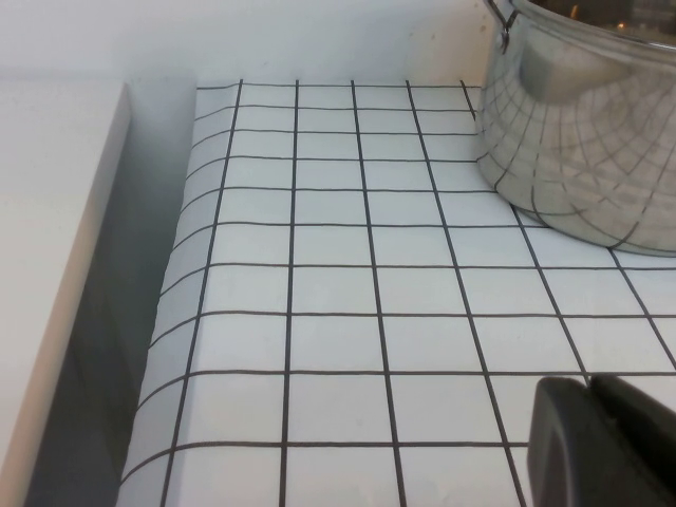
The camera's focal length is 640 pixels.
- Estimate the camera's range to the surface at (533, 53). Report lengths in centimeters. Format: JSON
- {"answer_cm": 37.1}
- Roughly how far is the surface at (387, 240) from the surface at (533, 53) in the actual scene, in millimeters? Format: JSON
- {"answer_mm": 139}
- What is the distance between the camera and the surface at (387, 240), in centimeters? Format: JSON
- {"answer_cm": 40.5}
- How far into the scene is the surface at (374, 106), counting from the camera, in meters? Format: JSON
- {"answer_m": 0.549}
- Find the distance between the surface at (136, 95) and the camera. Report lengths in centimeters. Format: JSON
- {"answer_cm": 58.9}
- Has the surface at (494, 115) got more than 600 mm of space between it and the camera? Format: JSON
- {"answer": false}
